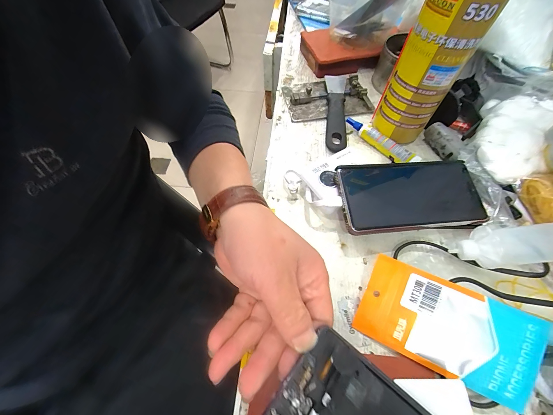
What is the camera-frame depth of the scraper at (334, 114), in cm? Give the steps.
Edges: (335, 75), (336, 152)
Actual span across the view ≈ 11.3 cm
Span in pixels = sqrt((336 - 335)^2 + (152 - 75)^2) = 77 px
Focal length ≈ 250 px
Distance = focal length * actual span / span in pixels = 250 * 11.3 / 77 = 36.7 cm
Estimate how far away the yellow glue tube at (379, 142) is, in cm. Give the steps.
Edges: (346, 118), (415, 162)
Actual span across the view ≈ 11.0 cm
Span in pixels = sqrt((415 - 346)^2 + (162 - 118)^2) = 82 px
Distance = focal length * actual span / span in pixels = 250 * 11.0 / 82 = 33.5 cm
